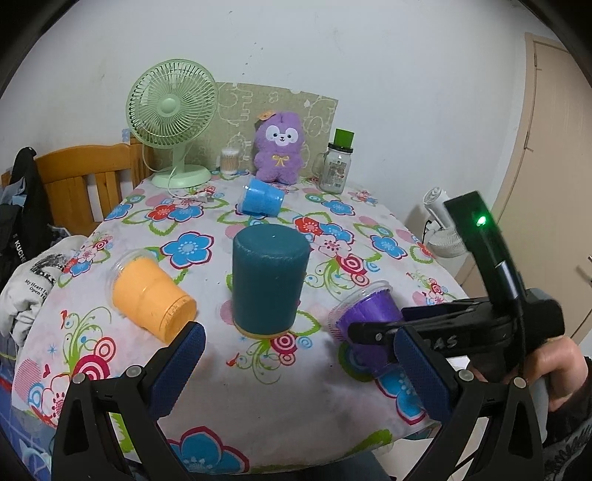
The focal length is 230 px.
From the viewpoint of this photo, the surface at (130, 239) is 30.5 cm away.
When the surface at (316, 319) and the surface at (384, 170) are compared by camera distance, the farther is the surface at (384, 170).
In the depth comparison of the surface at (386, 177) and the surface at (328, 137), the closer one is the surface at (328, 137).
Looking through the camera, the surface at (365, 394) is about 18.6 cm away.
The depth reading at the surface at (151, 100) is 31.4 cm.
